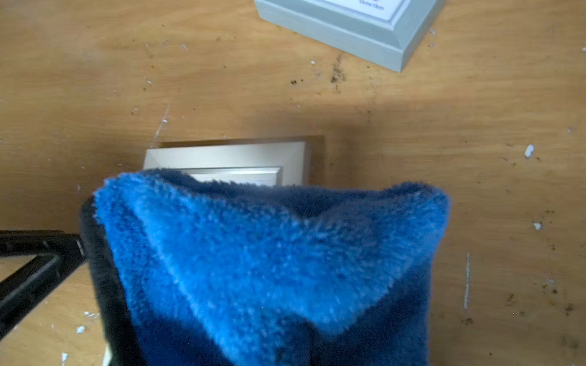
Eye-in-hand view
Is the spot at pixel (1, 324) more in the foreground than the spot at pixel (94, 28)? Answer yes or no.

Yes.

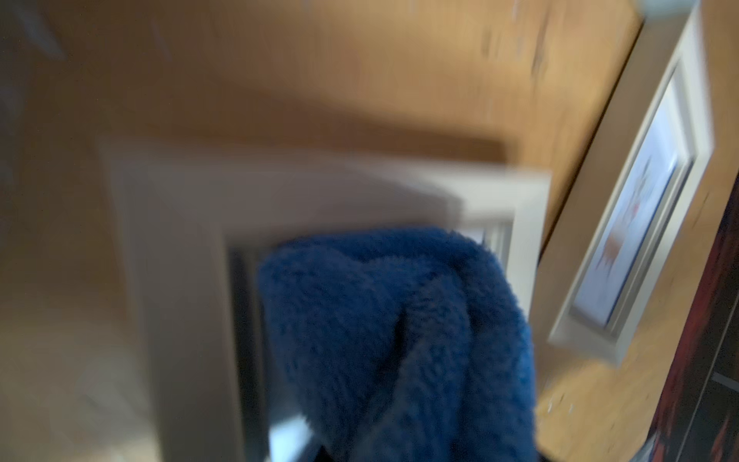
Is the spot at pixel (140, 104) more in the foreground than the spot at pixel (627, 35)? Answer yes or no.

Yes.

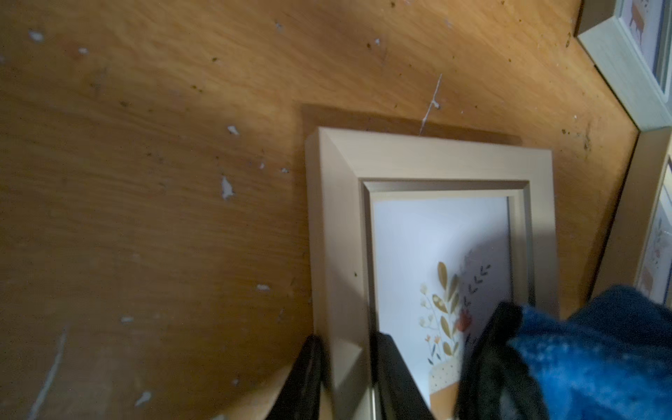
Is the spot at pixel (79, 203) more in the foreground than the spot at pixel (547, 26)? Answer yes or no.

Yes.

